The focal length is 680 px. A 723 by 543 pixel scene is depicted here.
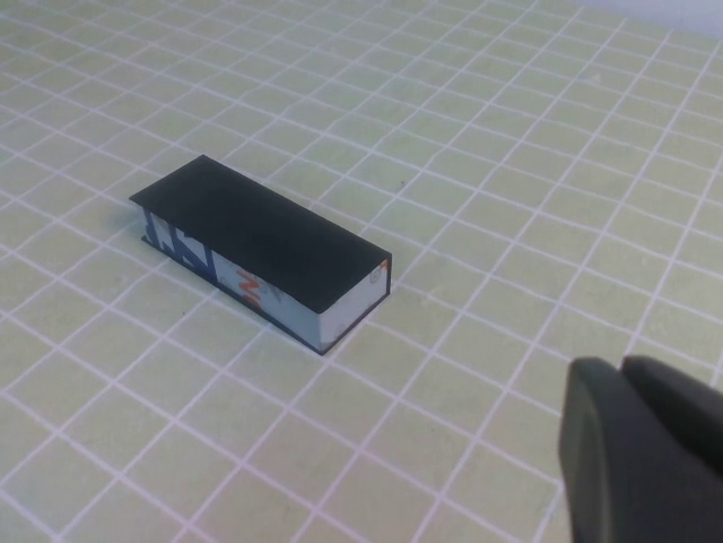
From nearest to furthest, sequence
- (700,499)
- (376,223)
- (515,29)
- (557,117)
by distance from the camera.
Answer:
(700,499) < (376,223) < (557,117) < (515,29)

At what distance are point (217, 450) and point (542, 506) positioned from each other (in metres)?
0.169

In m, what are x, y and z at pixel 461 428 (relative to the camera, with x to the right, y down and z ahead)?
(0.055, 0.077, 0.372)

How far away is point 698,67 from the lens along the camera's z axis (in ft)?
2.128

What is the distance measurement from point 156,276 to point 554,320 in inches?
10.18

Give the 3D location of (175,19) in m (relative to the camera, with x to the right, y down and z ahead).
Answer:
(-0.194, -0.282, 0.731)

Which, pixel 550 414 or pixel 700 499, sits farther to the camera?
pixel 550 414

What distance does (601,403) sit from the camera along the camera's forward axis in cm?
9.8

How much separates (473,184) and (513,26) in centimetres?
27.7

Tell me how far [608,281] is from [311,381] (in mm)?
207

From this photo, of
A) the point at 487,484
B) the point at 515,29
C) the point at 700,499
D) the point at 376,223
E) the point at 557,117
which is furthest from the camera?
the point at 515,29

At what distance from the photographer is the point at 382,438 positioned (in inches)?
14.49

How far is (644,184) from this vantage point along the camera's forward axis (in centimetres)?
52.3

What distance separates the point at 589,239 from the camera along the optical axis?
480 mm

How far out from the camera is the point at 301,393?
389 millimetres

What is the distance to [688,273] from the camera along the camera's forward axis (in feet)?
1.492

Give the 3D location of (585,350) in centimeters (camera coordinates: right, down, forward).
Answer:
(13.5, 3.8, 41.0)

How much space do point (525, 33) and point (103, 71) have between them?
0.417 m

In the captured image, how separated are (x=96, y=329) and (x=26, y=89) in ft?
1.067

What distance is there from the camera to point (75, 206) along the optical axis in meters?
0.509

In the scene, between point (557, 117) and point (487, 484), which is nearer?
point (487, 484)

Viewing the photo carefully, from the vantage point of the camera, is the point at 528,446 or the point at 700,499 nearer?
the point at 700,499

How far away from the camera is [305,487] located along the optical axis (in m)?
0.349
